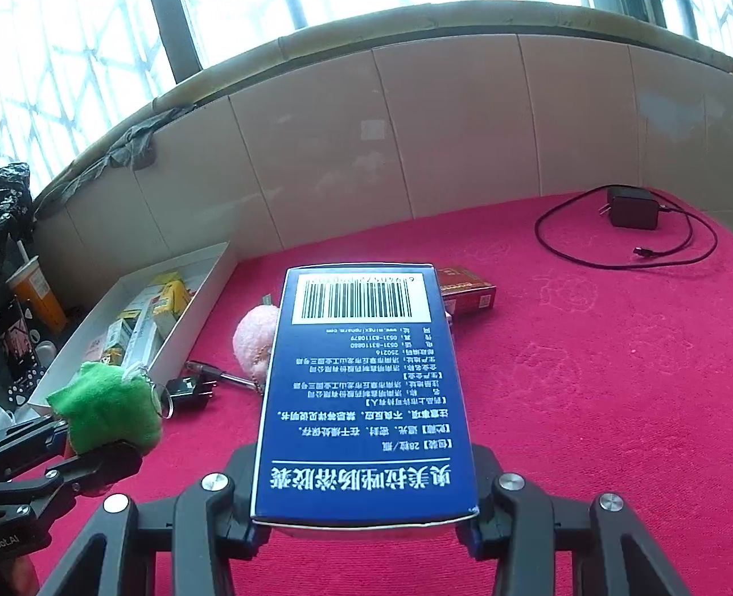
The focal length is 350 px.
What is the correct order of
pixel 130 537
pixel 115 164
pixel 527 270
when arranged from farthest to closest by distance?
pixel 115 164, pixel 527 270, pixel 130 537

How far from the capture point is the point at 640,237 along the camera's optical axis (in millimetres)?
318

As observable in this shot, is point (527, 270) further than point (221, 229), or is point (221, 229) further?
point (221, 229)

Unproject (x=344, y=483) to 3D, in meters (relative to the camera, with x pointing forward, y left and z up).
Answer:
(0.067, 0.005, -0.039)

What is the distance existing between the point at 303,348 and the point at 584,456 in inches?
7.05

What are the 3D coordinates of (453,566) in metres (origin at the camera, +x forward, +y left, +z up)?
(0.135, -0.045, -0.134)

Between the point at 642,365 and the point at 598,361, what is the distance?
1.48 inches

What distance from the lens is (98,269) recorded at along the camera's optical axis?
0.537 meters

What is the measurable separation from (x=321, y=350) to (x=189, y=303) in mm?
372

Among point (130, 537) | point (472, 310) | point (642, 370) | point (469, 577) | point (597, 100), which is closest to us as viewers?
point (130, 537)

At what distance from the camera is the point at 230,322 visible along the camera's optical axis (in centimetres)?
38.7

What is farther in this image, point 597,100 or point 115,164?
point 115,164

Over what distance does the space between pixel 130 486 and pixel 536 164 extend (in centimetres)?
60.8

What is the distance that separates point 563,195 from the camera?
450 millimetres

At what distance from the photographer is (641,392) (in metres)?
0.179

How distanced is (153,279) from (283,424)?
57.4 cm

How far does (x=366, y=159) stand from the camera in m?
0.447

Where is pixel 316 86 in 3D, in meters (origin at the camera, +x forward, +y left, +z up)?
(0.392, 0.063, 0.275)

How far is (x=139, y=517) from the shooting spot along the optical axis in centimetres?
6.0

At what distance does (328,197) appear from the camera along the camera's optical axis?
477mm

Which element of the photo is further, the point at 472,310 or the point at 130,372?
the point at 472,310

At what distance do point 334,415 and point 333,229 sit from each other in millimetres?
445

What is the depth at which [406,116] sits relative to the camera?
0.414m
